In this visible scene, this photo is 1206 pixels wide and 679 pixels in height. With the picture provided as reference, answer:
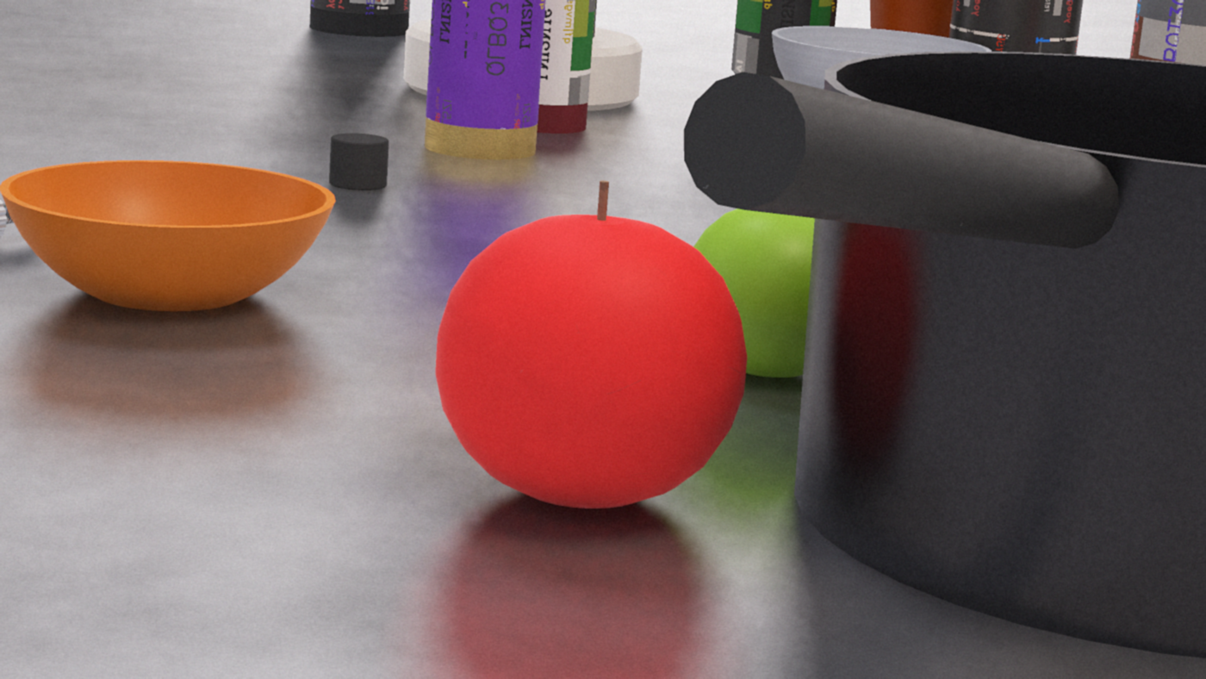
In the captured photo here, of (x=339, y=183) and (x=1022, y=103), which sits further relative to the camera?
(x=339, y=183)

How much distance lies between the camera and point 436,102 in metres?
1.07

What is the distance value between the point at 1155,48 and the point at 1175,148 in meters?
0.26

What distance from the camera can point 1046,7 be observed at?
4.176ft

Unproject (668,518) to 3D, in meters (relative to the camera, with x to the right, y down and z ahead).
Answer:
(0.017, 0.047, 0.579)

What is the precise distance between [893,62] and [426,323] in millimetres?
202

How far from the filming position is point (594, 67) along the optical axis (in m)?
1.22

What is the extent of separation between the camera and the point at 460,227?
2.980ft

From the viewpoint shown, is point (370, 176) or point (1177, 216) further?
point (370, 176)

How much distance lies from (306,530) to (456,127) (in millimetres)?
533

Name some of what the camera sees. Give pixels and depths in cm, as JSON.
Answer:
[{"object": "bowl", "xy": [166, 252], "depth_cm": 71.2}]

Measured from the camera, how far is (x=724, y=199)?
35.0 cm

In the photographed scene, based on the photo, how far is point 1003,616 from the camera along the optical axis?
526 millimetres

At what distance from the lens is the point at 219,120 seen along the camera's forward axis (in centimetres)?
111.5

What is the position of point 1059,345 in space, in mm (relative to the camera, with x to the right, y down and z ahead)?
(105, 1, 504)

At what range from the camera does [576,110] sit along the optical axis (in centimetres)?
115.4

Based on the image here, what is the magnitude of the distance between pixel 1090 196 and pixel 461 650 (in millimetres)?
169

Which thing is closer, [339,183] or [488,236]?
[488,236]
